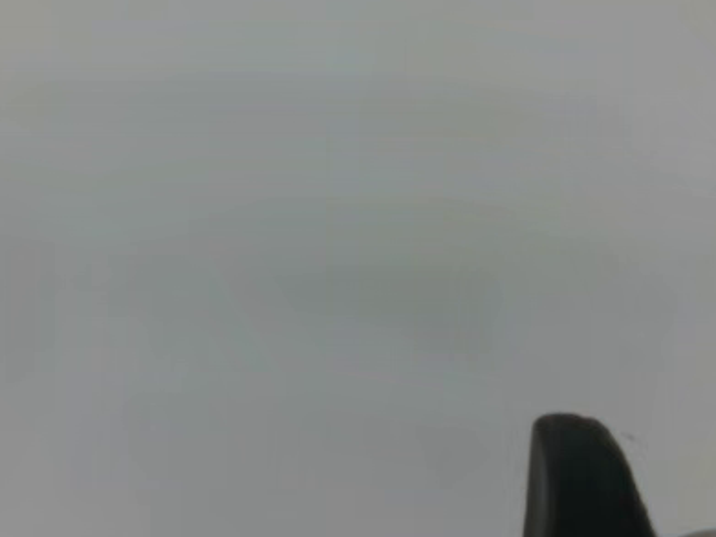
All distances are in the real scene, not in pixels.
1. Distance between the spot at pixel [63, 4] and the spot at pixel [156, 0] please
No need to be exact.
roughly 5 cm
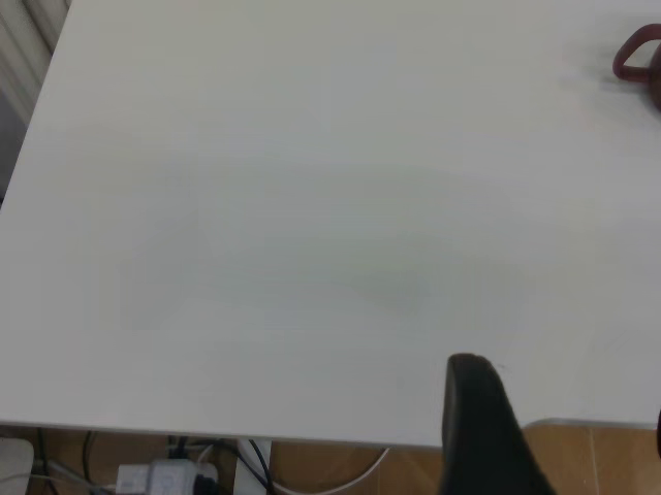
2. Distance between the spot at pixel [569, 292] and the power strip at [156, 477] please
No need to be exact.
roughly 77 cm
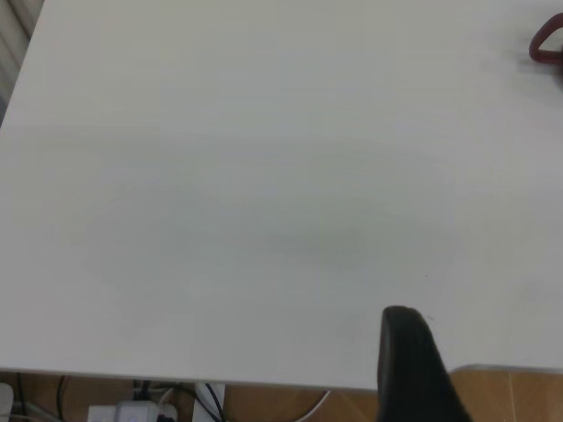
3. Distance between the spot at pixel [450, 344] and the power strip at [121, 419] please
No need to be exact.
roughly 74 cm
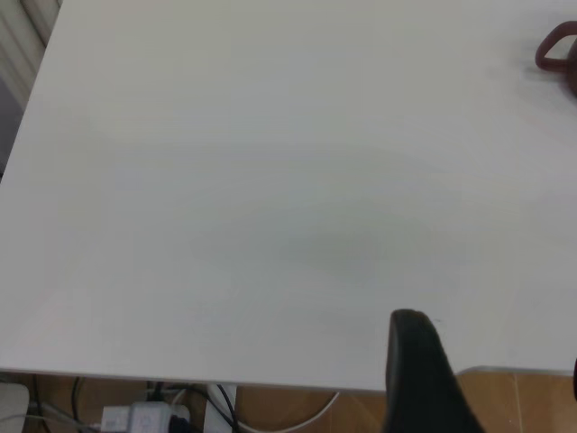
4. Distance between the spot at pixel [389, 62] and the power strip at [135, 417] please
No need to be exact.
roughly 78 cm
